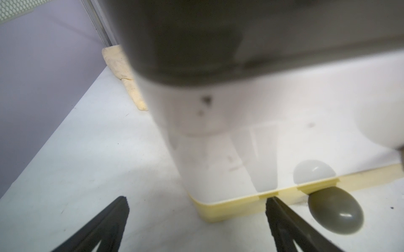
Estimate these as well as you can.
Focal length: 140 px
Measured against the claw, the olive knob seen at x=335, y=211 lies right.
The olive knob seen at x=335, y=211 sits 3.6 in from the camera.
